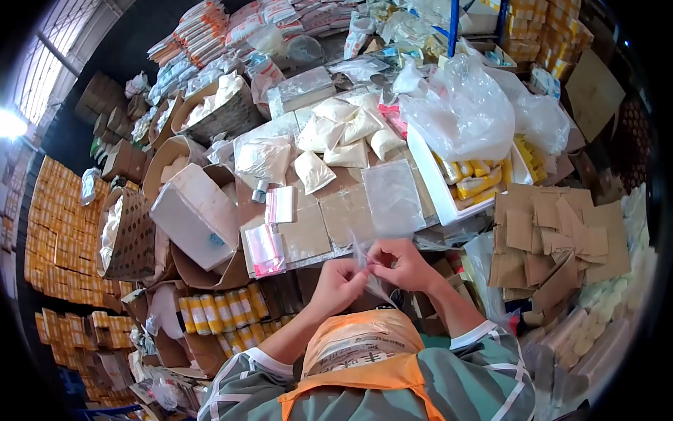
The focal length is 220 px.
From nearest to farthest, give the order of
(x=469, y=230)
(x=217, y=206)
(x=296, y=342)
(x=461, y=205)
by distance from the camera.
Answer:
1. (x=296, y=342)
2. (x=461, y=205)
3. (x=469, y=230)
4. (x=217, y=206)

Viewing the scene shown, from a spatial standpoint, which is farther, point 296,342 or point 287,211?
point 287,211

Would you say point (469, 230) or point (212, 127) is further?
point (212, 127)

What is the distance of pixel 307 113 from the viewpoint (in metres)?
1.156

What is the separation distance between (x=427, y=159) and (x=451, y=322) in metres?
0.637

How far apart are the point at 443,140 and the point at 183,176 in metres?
1.256

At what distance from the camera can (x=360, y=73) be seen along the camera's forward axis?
1154mm

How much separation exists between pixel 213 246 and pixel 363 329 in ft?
3.812

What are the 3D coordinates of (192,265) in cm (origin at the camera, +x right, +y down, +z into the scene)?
(-93.5, 37.5, 117.8)

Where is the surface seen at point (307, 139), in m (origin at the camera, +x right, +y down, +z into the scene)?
(-0.142, -0.351, 1.037)

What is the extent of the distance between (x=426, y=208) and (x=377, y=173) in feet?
0.894

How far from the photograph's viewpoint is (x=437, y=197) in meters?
0.831

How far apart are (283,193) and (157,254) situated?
1013 millimetres

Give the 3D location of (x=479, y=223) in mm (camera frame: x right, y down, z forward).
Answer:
(701, 74, 915)

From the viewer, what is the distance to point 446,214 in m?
0.779

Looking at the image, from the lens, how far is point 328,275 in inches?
13.11

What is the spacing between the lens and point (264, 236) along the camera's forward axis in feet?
3.305

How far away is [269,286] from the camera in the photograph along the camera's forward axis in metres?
1.499

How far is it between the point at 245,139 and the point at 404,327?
126.5 centimetres

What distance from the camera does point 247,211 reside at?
1.075 metres

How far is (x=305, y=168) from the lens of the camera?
1.012 meters

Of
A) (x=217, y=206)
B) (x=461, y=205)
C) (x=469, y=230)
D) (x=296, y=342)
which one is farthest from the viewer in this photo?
(x=217, y=206)

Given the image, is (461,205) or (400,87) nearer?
(461,205)
